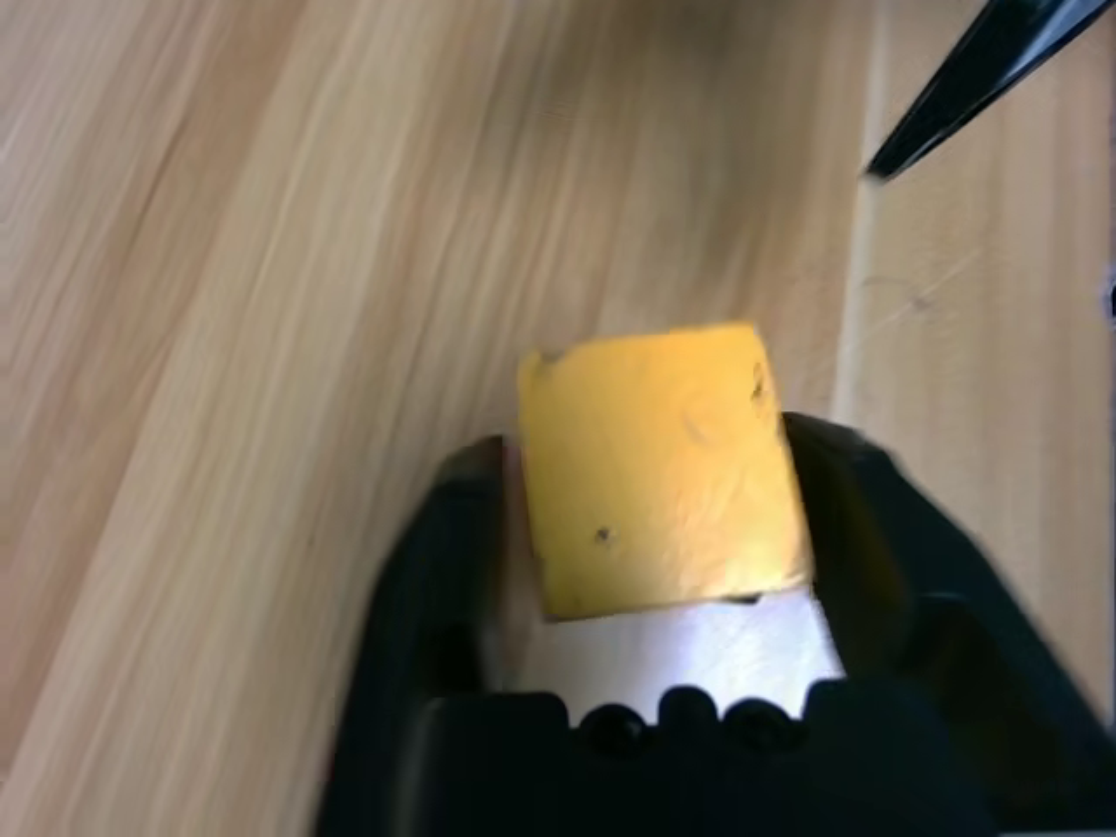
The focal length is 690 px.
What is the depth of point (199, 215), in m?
0.244
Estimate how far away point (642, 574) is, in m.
0.100
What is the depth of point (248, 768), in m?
0.201
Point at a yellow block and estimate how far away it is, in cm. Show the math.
Location: (660, 480)
Opposite edges: (642, 337), (678, 603)
Size in pixels = √((678 − 642)² + (603 − 337)²) = 268 px
Real size ≈ 4.1 cm
Depth = focal length × real size / size in pixels = 690 × 4.1 / 268 = 10.6 cm
